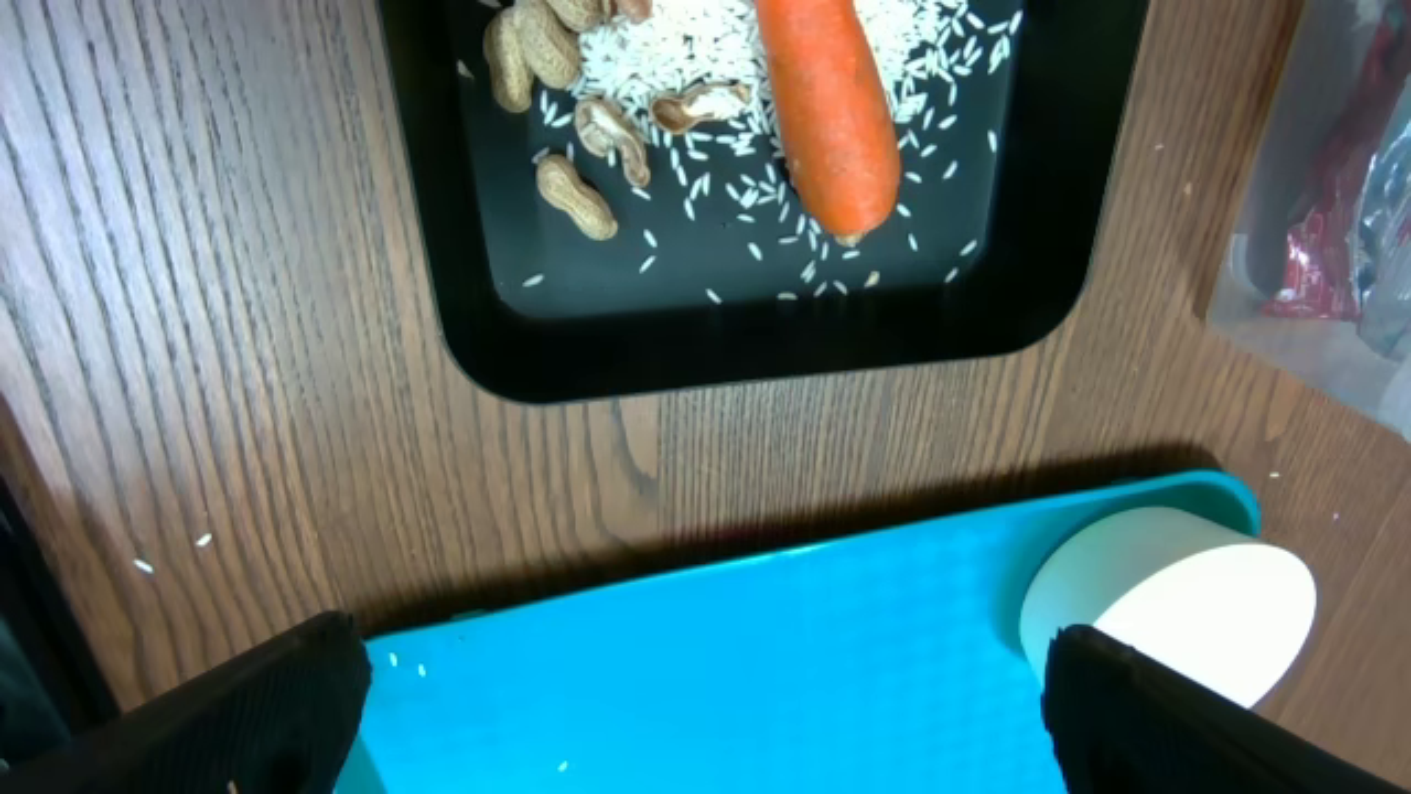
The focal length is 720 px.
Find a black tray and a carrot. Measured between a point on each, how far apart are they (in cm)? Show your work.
Black tray: pixel (614, 331), depth ≈ 22.9 cm
Carrot: pixel (830, 98), depth ≈ 18.7 cm
Offset across the image ≈ 8.4 cm
Depth offset = 22.9 - 18.7 = 4.2 cm
Distance = √(offset across the image² + depth offset²) = √(8.4² + 4.2²) = 9.4 cm
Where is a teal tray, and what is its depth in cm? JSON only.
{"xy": [810, 669], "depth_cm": 32.3}
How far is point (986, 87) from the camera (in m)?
0.219
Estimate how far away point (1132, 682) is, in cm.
7.7
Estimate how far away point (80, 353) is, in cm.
20.7
